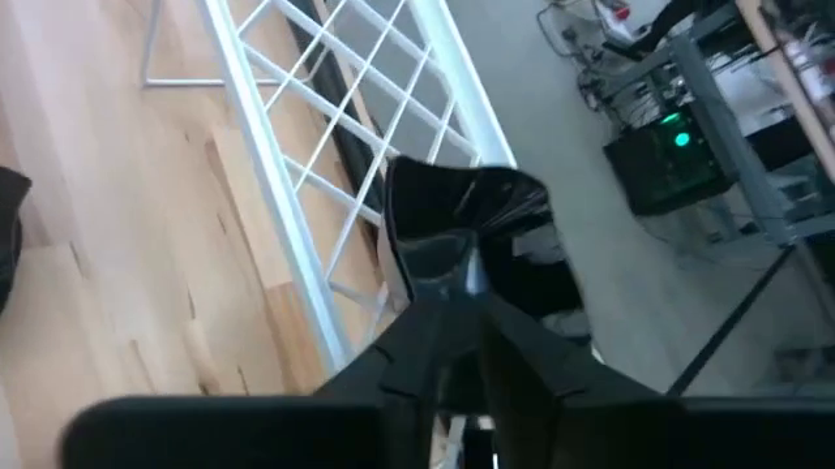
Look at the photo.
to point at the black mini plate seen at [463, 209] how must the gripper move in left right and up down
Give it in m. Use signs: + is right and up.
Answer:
+0.005, +0.013
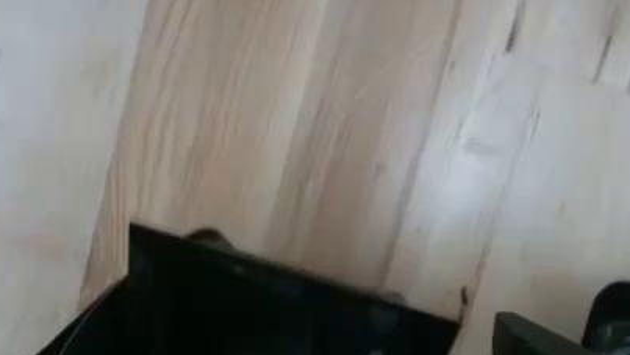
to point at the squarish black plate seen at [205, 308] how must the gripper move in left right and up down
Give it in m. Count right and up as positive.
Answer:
-0.042, +0.005
